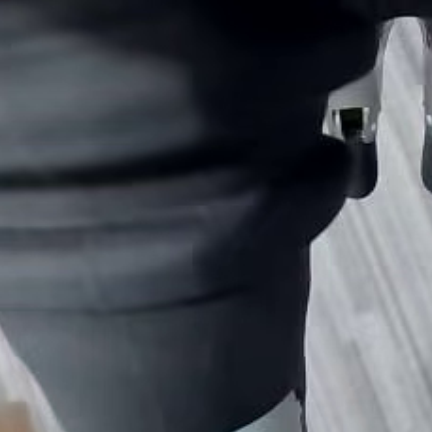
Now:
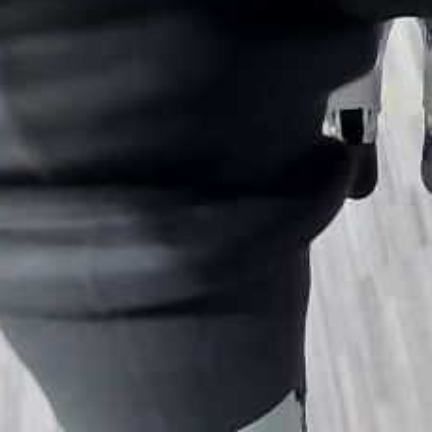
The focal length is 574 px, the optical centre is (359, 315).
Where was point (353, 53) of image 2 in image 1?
on the gripper
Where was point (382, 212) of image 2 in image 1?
hidden
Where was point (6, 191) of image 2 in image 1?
on the gripper
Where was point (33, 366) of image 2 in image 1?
on the gripper
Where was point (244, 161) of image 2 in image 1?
on the gripper
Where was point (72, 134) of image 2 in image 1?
on the gripper
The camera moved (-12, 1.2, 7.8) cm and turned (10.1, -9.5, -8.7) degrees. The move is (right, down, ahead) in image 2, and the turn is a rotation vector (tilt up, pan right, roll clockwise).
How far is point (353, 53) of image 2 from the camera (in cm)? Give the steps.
In image 1: it moves with the camera, so can't triangulate
Depth by eye ≈ 6.1 cm
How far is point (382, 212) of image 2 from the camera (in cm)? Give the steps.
In image 1: hidden, so can't triangulate
Depth by eye ≈ 85.8 cm
